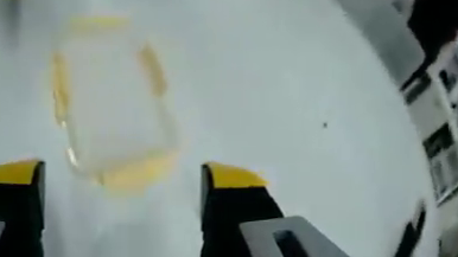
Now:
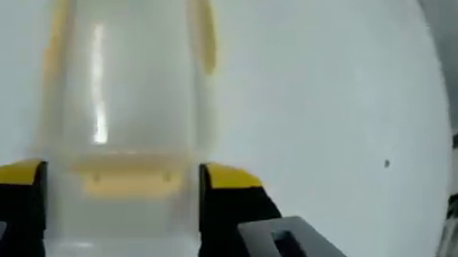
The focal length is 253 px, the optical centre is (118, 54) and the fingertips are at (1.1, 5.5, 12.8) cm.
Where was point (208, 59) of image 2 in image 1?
[161, 92]
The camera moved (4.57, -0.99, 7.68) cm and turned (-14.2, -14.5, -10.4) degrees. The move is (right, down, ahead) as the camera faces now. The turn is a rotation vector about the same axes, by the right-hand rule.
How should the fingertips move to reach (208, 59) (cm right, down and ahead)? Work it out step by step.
Match in image 1: (161, 92)
Lens distortion: too large to triangulate
Depth by eye ≈ 17.4 cm
Right of the camera ≈ 6.4 cm
Down from the camera ≈ 0.4 cm
Offset = (right, down, depth) − fingertips = (6.4, 0.4, 17.4) − (1.1, 5.5, 12.8) = (5.3, -5.1, 4.6) cm
Would closing now pinch that exact spot? no
